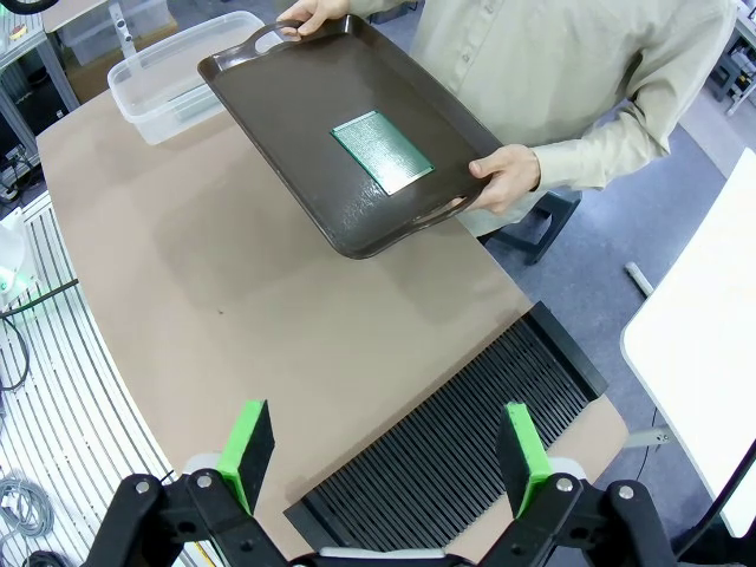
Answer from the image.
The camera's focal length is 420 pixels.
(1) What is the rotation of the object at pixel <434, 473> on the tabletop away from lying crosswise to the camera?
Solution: 39°.
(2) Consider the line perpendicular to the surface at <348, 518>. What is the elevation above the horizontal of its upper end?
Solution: 88°.
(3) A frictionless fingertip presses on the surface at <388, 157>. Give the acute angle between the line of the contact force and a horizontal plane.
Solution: 86°.
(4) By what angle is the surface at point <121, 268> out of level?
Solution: 0°.
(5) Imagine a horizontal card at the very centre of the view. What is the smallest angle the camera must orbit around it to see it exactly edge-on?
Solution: 67°.
